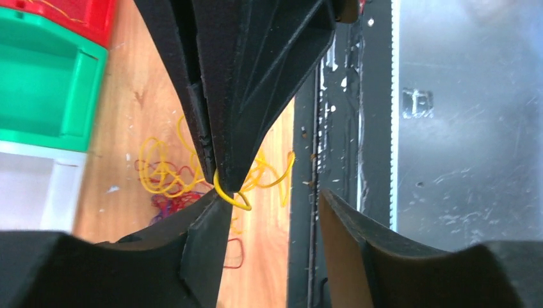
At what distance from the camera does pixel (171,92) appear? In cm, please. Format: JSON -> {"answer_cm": 35.7}
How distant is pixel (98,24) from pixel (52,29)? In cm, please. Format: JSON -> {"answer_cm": 4.9}
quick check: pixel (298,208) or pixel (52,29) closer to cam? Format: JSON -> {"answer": "pixel (52,29)"}
